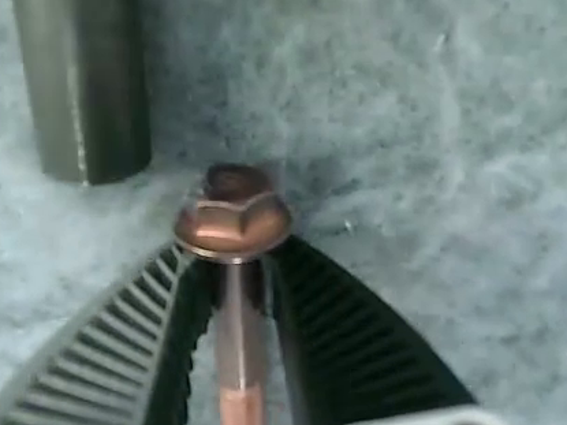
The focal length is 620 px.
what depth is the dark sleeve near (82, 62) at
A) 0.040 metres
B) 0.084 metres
B)
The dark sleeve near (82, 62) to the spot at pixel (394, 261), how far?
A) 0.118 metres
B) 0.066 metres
B)
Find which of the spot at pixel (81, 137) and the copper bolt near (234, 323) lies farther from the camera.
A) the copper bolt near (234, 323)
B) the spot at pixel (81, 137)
A)
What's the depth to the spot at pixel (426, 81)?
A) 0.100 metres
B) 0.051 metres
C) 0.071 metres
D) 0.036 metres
A)
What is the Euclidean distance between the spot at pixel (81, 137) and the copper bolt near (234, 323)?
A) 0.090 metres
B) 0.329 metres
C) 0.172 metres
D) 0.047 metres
D)
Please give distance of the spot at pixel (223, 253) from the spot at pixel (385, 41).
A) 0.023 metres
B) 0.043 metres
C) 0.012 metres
B)
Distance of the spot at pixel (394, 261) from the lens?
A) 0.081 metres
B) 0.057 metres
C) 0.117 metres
C)
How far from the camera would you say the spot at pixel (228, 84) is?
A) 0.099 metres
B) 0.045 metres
A)
